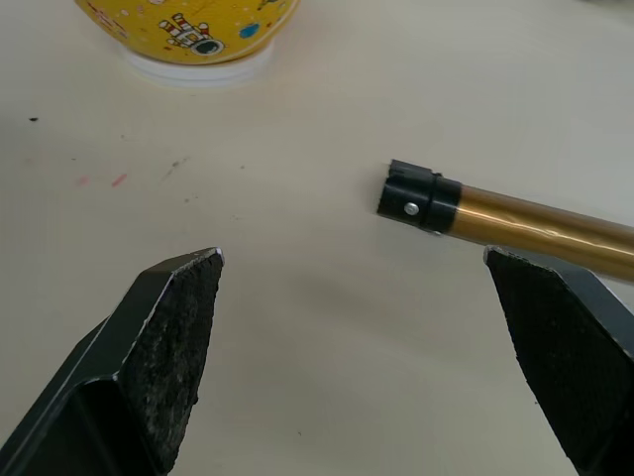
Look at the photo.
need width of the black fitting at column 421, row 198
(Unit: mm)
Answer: The black fitting at column 421, row 198 has a width of 38 mm.
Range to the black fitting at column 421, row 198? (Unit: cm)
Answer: In camera coordinates, the black fitting at column 421, row 198 has a depth of 20 cm.
